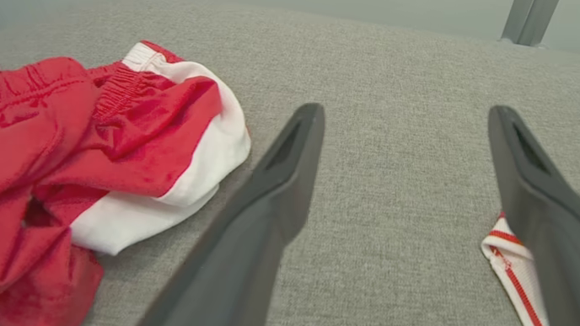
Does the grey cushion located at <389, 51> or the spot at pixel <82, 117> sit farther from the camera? the grey cushion located at <389, 51>
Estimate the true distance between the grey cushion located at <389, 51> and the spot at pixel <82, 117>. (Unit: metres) 0.225 m or so.
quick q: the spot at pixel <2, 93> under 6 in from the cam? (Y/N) N
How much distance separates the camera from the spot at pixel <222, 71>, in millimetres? 298 mm.
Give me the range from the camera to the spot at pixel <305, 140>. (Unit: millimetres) Roughly 92 mm from the viewpoint.
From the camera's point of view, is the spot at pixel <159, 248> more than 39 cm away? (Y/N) N
